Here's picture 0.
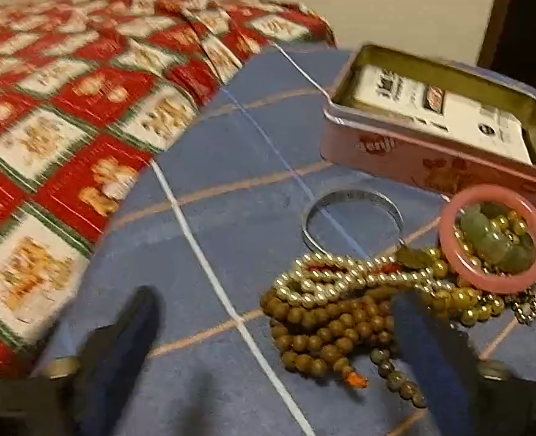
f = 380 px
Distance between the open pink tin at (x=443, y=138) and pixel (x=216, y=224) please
16.1 cm.
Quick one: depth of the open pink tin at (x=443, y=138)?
23.3 cm.
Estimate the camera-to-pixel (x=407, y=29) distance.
127.7 cm.
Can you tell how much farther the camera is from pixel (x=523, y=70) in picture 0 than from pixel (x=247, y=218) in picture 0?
191.0 cm.
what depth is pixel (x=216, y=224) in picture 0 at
22.5 cm.
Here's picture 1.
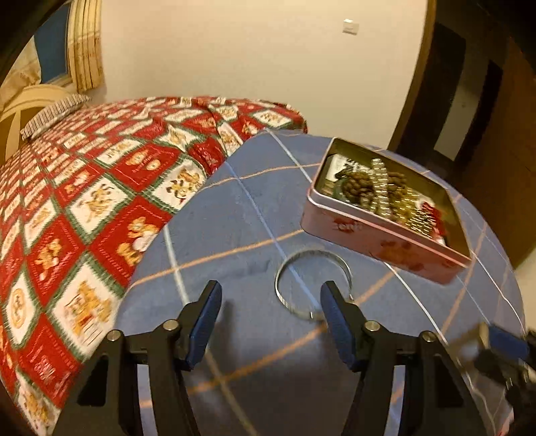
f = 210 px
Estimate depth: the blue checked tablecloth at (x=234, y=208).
20.2 cm.
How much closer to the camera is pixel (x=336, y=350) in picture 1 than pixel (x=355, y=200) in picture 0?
12.9 cm.
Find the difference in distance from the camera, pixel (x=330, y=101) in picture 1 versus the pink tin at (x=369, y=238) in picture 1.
94.3 cm.
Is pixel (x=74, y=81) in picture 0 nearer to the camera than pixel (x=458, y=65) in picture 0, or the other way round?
Pixel (x=74, y=81) in picture 0.
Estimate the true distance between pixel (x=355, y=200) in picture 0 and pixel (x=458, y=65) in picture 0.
32.3 cm.
